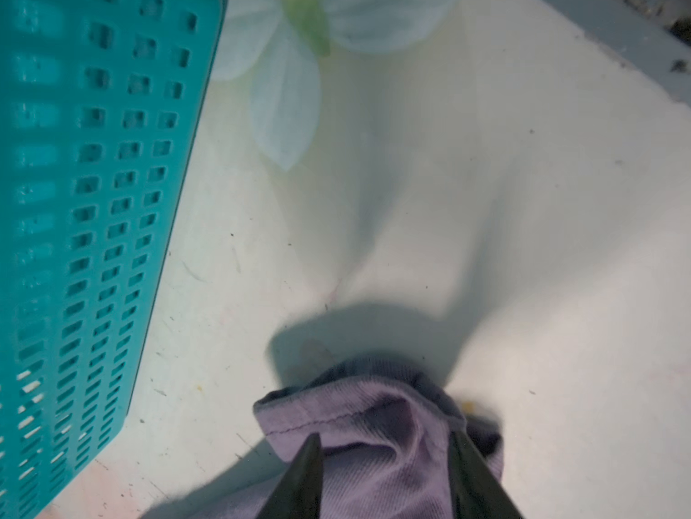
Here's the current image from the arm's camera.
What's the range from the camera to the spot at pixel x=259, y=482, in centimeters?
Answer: 19.2 cm
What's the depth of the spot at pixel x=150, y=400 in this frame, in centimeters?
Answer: 22.5 cm
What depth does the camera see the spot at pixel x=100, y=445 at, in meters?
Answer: 0.217 m
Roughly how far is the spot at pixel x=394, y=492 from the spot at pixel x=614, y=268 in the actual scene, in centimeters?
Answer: 12.0 cm
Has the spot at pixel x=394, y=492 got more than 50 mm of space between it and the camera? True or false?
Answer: true
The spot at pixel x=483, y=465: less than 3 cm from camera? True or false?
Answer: false
